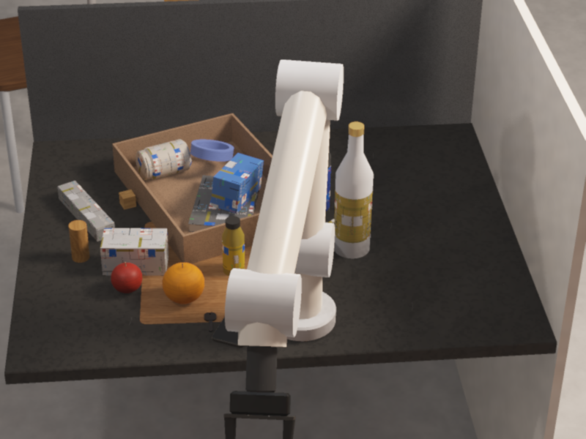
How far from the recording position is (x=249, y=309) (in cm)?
213.2

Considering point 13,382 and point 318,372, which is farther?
point 318,372

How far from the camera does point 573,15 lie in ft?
17.360

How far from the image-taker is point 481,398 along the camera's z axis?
329.1cm

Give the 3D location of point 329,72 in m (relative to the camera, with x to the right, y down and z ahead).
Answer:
(0.064, -0.261, 2.370)

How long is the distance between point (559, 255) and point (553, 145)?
210 millimetres

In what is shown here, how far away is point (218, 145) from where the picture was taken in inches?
120.59

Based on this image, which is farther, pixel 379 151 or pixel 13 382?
pixel 379 151

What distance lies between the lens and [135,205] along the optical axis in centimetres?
294.8

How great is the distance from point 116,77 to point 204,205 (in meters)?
0.471

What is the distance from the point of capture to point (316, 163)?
7.972ft

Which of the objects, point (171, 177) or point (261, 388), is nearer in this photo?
point (261, 388)

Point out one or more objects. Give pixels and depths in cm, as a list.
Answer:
- bottle [233, 245]: 269.9 cm

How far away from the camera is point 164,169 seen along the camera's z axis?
118.15 inches

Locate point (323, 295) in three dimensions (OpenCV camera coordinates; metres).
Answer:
(0.060, 0.149, 2.641)

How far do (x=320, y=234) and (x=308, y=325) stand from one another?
0.638ft

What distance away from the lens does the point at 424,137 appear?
319.2cm

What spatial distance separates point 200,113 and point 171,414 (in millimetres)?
779
